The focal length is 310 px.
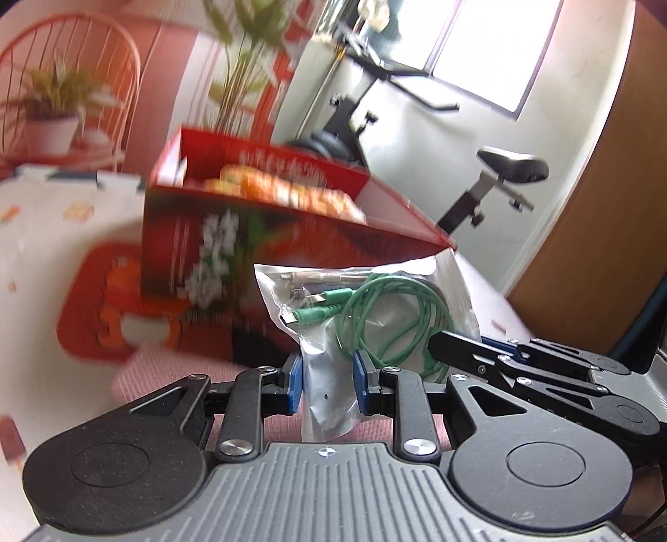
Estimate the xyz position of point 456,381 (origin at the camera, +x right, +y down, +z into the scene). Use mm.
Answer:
(41, 32, 90)

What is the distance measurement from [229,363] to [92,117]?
2.303ft

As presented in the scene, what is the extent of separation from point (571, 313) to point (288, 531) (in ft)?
2.403

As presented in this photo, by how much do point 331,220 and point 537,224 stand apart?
1.138 metres

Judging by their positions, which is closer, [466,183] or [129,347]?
[129,347]

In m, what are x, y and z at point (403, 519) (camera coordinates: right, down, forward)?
(0.013, 0.040, 0.040)

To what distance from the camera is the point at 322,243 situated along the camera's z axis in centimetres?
26.2

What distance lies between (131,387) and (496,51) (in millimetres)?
1706

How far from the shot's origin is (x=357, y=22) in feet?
4.013

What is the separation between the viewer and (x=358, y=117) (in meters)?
1.106

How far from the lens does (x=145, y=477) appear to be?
45 mm

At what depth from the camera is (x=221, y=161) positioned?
396 mm

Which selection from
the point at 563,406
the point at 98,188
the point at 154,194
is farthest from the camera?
the point at 98,188

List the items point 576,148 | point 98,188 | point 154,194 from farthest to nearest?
point 576,148, point 98,188, point 154,194

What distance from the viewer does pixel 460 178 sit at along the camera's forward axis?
1.151m

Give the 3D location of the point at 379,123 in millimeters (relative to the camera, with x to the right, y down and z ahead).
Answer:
(244, -736, 1309)

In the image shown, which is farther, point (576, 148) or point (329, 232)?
point (576, 148)

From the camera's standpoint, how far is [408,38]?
124.3 centimetres

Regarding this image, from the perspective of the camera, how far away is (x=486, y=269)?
46.53 inches

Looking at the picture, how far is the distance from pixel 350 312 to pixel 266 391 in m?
0.086

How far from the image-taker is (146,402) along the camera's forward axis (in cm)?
7.3

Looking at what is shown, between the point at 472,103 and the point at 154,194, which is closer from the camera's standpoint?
the point at 154,194

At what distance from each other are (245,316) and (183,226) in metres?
0.110
